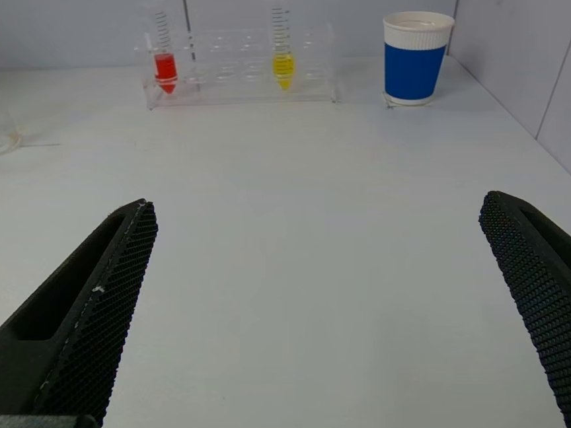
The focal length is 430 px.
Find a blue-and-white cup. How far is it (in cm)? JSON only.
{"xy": [418, 30], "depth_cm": 45.4}
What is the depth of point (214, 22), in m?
0.644
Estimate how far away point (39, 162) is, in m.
0.445
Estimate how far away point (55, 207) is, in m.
0.378
